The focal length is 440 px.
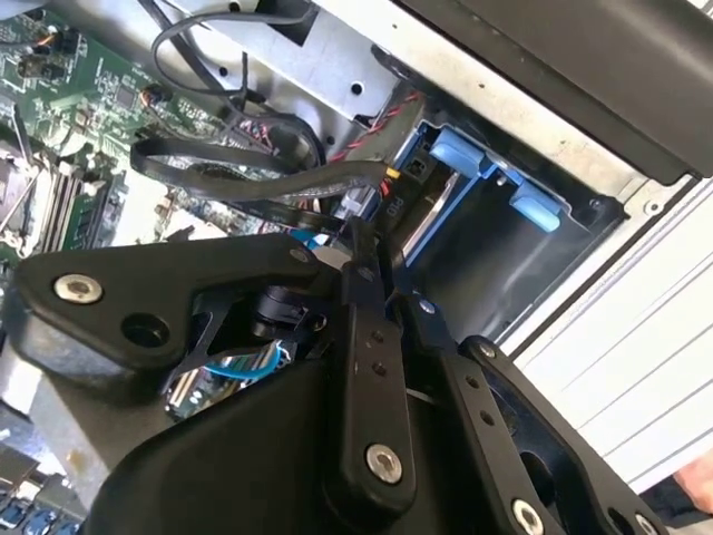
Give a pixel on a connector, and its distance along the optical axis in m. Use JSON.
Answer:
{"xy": [384, 182], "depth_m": 0.149}

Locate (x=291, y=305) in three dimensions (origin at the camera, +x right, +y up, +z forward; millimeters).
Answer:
(-16, -10, 109)

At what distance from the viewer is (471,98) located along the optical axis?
12.2 cm

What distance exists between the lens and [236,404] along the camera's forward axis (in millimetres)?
74

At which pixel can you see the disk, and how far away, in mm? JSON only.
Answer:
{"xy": [431, 216], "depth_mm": 161}

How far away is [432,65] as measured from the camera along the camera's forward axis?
0.120 m

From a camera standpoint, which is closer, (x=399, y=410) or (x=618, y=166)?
(x=399, y=410)

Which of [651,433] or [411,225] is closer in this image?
[411,225]

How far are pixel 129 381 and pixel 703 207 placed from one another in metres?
0.335

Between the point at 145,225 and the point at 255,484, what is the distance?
31.1cm

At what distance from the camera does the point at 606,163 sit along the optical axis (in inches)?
4.88

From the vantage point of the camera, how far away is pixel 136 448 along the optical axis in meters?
0.062

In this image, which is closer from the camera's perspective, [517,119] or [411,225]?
[517,119]

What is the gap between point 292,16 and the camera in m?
0.180

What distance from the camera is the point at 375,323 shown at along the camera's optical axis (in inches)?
3.95

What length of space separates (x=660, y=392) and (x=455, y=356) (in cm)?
33.0

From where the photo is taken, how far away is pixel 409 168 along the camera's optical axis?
0.492ft

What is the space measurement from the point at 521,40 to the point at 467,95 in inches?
0.73

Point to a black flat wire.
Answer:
(228, 154)

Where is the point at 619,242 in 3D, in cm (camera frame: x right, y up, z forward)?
(8.1, 0.7, 13.4)
